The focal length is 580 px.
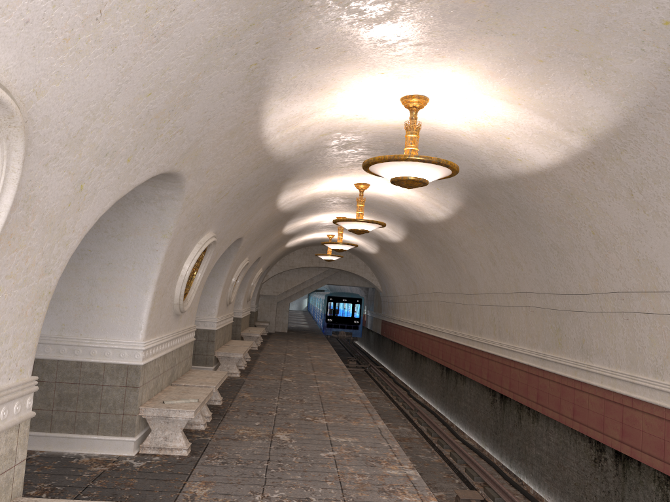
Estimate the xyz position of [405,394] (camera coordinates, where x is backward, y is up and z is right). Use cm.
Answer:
(-1809, -448, 219)

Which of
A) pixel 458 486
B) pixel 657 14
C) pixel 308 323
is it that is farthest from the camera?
pixel 308 323

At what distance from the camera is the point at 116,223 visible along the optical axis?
6.06 m

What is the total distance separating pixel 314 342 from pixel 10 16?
20888mm

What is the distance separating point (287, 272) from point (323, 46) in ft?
71.3

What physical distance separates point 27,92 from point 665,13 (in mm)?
3700

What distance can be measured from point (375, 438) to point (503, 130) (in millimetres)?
4344

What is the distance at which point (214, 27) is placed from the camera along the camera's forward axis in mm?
3372

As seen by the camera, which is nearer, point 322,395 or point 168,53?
point 168,53

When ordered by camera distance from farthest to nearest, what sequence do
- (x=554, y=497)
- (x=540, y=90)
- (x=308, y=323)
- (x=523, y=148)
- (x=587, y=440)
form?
(x=308, y=323)
(x=554, y=497)
(x=587, y=440)
(x=523, y=148)
(x=540, y=90)

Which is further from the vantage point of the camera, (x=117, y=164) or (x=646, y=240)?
(x=646, y=240)

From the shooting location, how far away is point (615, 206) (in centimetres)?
611

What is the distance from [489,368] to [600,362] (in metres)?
4.27

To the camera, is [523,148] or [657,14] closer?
[657,14]

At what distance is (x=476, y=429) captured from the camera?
488 inches

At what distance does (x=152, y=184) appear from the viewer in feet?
18.0

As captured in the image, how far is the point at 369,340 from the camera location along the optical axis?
30448 mm

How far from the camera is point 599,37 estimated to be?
13.7 ft

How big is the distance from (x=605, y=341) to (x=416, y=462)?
5021mm

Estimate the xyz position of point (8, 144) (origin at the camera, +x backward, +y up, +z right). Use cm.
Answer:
(-246, 45, -138)

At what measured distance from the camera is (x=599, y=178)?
6003mm

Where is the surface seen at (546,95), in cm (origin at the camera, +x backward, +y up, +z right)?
(-528, 142, 192)

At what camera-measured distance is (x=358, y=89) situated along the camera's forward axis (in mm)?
5717
